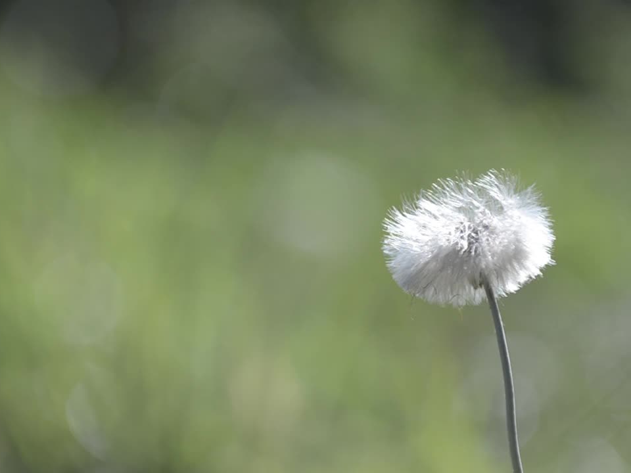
Operator: how far between point (537, 240) and point (471, 281)
I need it in centimeters. Reply in plain English.
Robot: It's about 2 centimetres.
Operator: Give me the depth of the dandelion seed at (468, 240). I need it in centimeters. Reply in plain English.
Robot: 28 centimetres from the camera.
Operator: Estimate the true distance between the dandelion seed at (468, 240) and point (442, 203). I need it in centimeters. Reply in plain English.
Robot: Roughly 2 centimetres.
Operator: Guess how far point (537, 240) is from the lens. I need it in centimeters. Reply in plain English.
Robot: That's 28 centimetres.
Operator: What is the distance between the camera and point (483, 203) in centimeters? Reply in plain English.
Robot: The camera is 30 centimetres from point (483, 203).
Operator: Give me the depth of point (471, 281). I need it in centimeters. Reply in plain English.
Robot: Depth: 27 centimetres.
Operator: I want to know how far point (442, 203) is from the camera. I need it in centimeters. Reply in plain English.
Robot: 30 centimetres from the camera.
